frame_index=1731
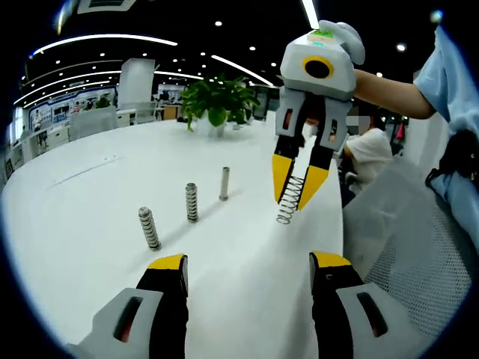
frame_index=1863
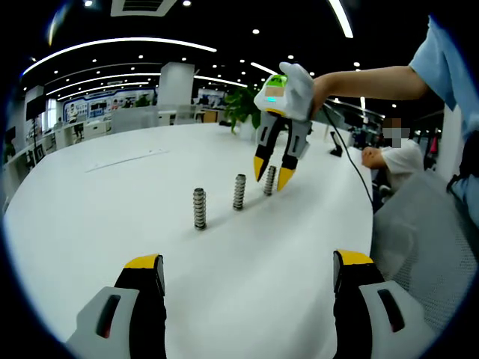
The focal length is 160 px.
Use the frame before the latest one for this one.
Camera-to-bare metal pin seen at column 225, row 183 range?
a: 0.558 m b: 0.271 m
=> b
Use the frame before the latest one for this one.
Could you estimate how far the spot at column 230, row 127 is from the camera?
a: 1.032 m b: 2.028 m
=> a
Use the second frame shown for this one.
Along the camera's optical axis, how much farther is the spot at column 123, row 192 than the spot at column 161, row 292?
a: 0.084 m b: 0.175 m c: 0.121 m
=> b
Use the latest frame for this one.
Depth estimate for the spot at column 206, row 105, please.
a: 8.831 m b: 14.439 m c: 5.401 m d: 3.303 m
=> c
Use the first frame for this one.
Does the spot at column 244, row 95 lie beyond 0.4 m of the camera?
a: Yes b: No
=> a
